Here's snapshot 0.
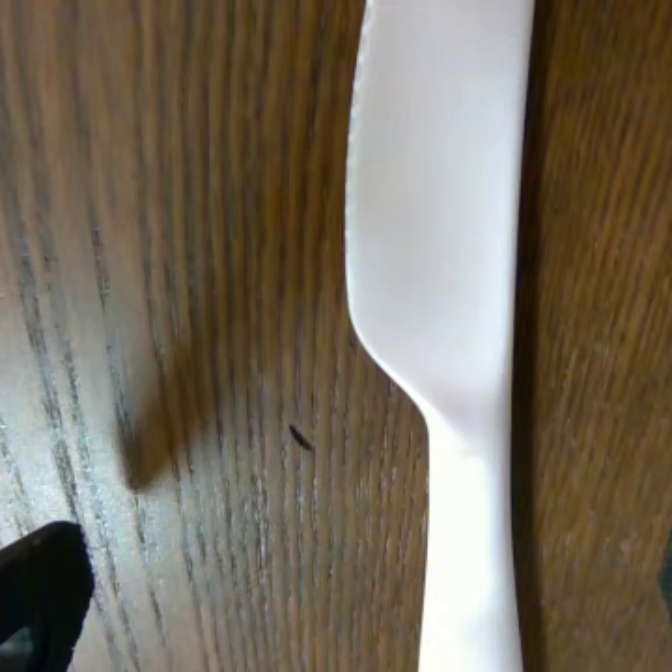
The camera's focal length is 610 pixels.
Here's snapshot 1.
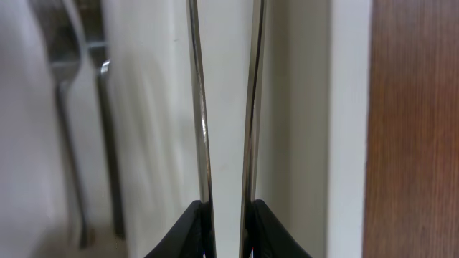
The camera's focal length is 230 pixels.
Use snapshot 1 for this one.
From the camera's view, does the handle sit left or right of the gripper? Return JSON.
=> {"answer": "left"}
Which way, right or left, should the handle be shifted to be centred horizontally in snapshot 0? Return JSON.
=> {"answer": "left"}
